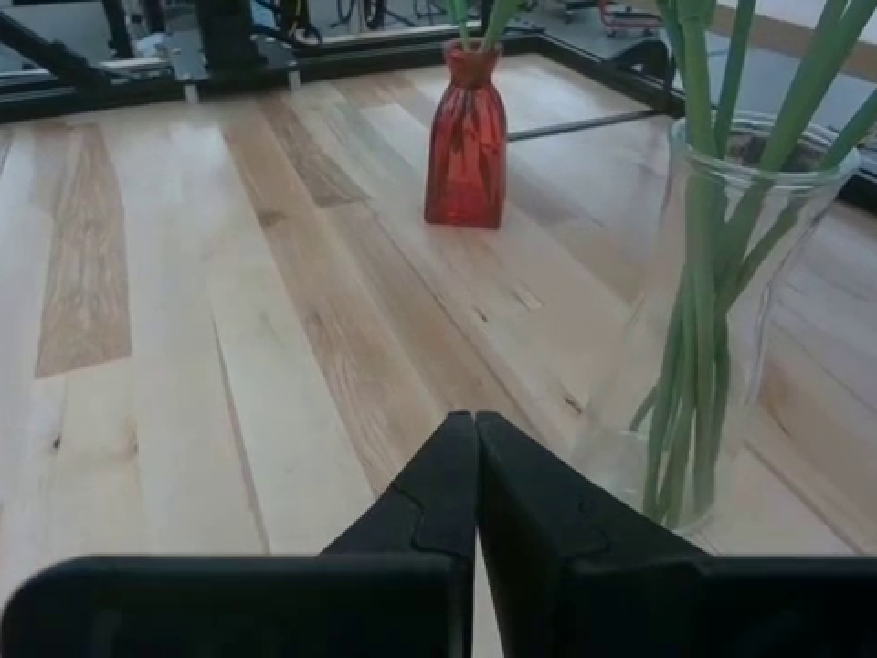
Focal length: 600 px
Input: Report the depth value at the red vase at <470, 127>.
Output: Maybe 36.0 cm.
Input: open gripper how much for the red vase at <470, 127>?
Output: roughly 4.6 cm
Input: real length of the red vase at <470, 127>?
Output: Approximately 10.6 cm.
